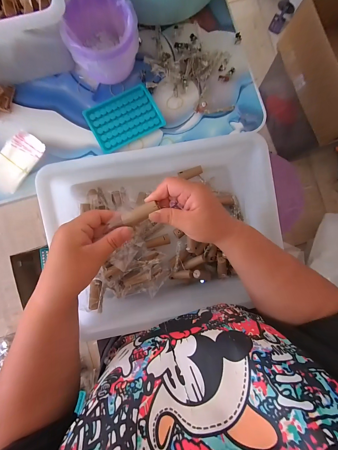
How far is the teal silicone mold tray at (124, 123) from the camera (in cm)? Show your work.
Opposite edges: (93, 134), (155, 103)
Actual span ≈ 13.5 cm
Span in pixels = √((155 - 93)² + (134 - 103)²) = 69 px
Focal length ≈ 200 px
Distance = focal length × actual span / span in pixels = 200 × 13.5 / 69 = 39.1 cm
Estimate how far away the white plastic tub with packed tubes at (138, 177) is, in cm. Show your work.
Opposite edges: (46, 242), (275, 197)
Actual span ≈ 42.5 cm
Span in pixels = √((275 - 46)² + (242 - 197)²) = 233 px
Distance = focal length × actual span / span in pixels = 200 × 42.5 / 233 = 36.5 cm
